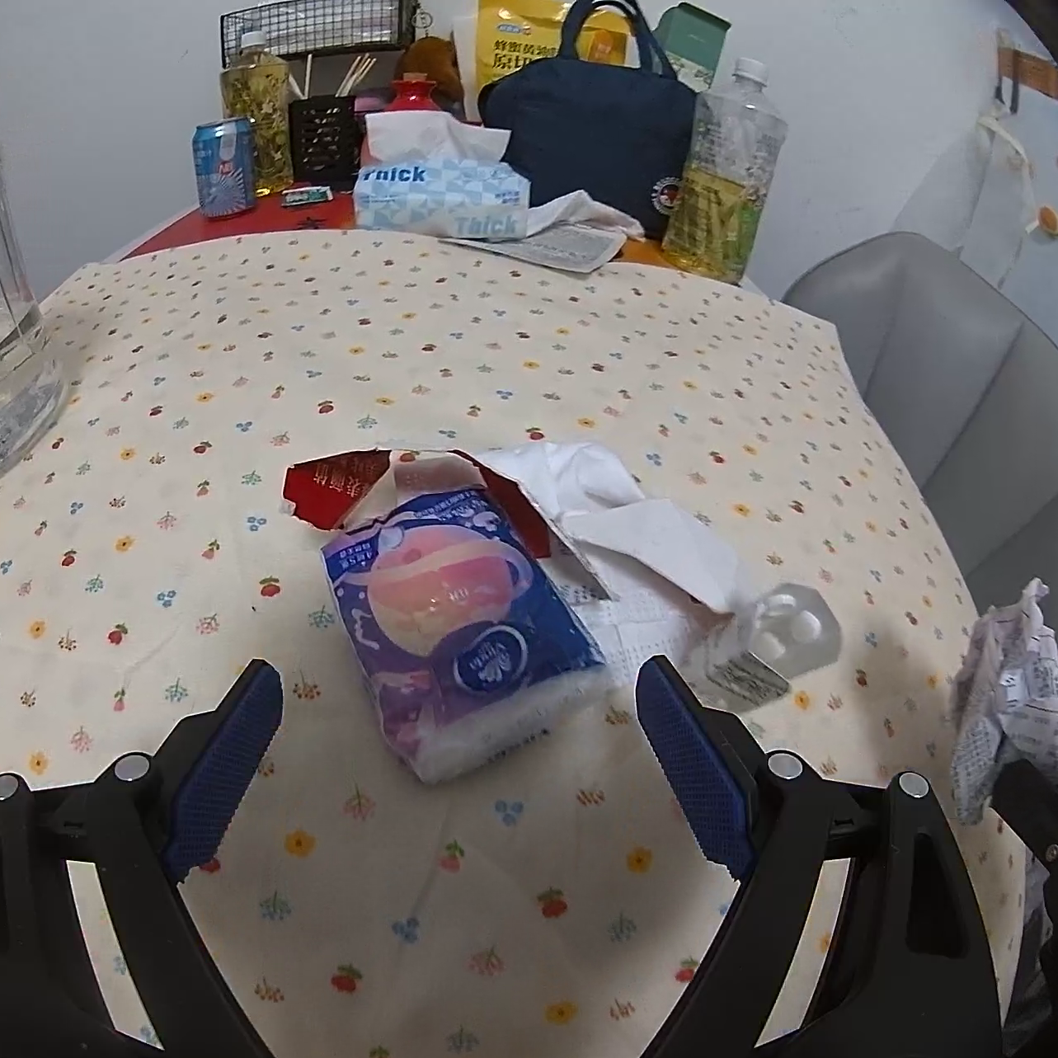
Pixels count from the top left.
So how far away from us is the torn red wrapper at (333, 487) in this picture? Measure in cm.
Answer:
approximately 14.8 centimeters
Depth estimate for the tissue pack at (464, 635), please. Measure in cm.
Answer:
approximately 12.5 centimeters
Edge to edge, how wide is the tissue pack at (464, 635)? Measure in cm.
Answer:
approximately 5.4 centimeters
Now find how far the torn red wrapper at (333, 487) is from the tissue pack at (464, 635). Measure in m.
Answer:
approximately 0.059 meters
